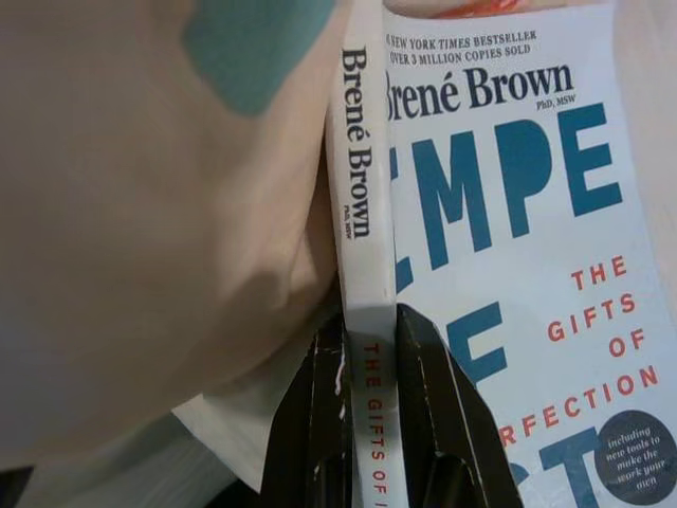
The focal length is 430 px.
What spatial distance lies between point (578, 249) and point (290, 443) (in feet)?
0.363

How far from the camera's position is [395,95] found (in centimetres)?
11.9

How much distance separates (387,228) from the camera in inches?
3.66

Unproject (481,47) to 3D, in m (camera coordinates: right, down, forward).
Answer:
(0.041, -0.060, 0.125)

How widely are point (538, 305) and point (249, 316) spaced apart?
88 mm

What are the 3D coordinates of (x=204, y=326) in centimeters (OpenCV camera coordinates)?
(-2.7, 1.4, 8.7)

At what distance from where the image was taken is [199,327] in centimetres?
8.6

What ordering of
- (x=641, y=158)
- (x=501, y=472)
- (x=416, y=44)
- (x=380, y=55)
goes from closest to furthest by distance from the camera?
(x=501, y=472)
(x=380, y=55)
(x=416, y=44)
(x=641, y=158)

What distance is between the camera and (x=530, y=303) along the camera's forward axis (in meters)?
0.129

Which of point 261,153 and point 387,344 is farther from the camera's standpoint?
point 387,344

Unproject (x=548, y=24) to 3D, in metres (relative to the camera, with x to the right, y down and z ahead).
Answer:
(0.063, -0.070, 0.132)

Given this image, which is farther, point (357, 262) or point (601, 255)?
point (601, 255)

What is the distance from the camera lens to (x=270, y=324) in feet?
0.315

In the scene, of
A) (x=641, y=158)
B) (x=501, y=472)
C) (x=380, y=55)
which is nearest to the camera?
(x=501, y=472)

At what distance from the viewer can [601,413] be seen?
12.6cm

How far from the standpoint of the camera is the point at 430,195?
4.75 inches

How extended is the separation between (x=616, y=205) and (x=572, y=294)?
3.1 cm

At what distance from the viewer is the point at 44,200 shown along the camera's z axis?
0.245 feet

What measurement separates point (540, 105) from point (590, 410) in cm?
9.2

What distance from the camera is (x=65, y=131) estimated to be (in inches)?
2.79

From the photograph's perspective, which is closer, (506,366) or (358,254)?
(358,254)
